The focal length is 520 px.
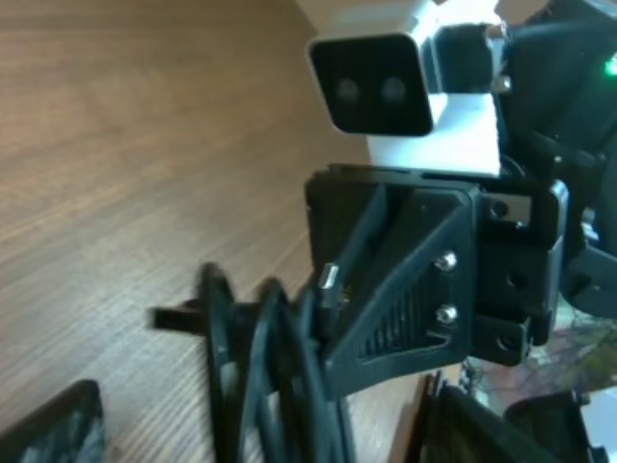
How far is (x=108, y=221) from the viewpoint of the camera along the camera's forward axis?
0.36m

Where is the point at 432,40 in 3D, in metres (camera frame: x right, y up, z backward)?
(0.039, 0.060, -0.164)

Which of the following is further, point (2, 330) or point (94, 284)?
point (94, 284)

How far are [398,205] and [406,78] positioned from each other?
0.147ft

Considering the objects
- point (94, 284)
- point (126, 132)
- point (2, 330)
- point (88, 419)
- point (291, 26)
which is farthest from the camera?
point (291, 26)

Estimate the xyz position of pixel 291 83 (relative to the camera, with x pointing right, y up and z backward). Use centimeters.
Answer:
(-2.5, 20.1, -69.5)

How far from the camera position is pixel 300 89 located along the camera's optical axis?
707 millimetres

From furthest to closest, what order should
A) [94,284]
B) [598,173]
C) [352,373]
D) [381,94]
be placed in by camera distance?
[94,284] > [598,173] > [381,94] > [352,373]

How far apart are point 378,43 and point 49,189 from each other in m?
0.26

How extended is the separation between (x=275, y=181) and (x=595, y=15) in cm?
37.8

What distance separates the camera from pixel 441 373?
60.6 centimetres

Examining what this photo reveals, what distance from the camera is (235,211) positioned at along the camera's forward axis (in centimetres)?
47.3

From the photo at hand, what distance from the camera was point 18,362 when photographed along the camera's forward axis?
0.27 metres

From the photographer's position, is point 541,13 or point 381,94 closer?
point 381,94

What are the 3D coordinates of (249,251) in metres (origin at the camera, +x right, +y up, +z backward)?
(-0.054, -0.018, -0.463)

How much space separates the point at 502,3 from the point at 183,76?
20.46 inches

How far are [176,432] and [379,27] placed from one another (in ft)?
0.89

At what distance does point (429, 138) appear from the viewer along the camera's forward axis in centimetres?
19.0

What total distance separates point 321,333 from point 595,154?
0.466 feet

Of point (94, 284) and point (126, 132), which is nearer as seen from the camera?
point (94, 284)

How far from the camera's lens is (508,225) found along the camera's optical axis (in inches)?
7.53

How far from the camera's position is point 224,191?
18.69 inches

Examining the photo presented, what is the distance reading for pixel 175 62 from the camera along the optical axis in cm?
51.0
